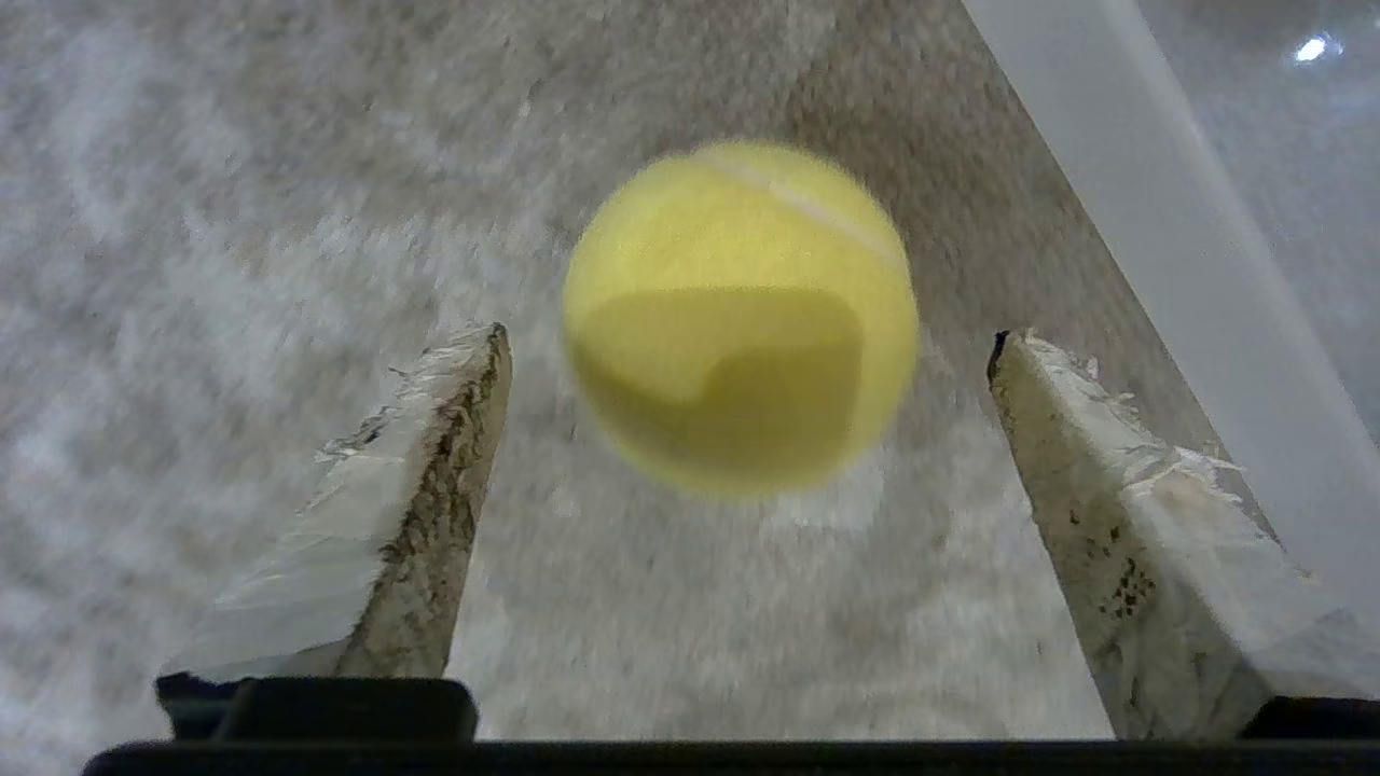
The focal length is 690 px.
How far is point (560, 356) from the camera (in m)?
0.180
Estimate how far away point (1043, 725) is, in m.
0.205
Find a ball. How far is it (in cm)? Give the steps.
Location: (741, 318)
Edges: (567, 353), (910, 285)
Apparent size = sqrt((910 - 567)^2 + (353 - 285)^2) = 350 px
Real size: about 6.4 cm
Distance from the camera = focal length * real size / apparent size = 690 * 6.4 / 350 = 12.6 cm
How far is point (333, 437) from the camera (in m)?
0.195
